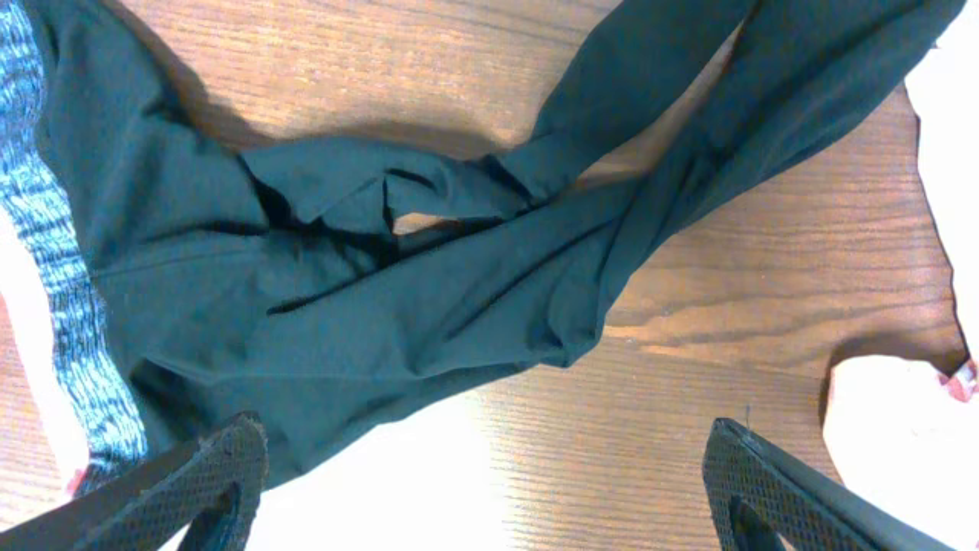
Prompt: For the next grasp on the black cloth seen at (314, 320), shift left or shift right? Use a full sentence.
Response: The side of the gripper that the black cloth seen at (314, 320) is on is the left.

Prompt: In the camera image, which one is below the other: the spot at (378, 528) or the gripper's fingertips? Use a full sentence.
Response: The spot at (378, 528) appears below the gripper's fingertips in the camera image.

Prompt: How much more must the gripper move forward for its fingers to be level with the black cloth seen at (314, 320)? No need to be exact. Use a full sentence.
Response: The along-axis distance from the fingertips to the black cloth seen at (314, 320) works out to 18 cm.

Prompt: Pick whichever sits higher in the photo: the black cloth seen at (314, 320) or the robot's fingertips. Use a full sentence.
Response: The black cloth seen at (314, 320) is higher in the photo.

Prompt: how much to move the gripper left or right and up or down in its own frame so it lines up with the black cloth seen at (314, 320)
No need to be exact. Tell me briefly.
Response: Go 10 cm to the left and 7 cm down.

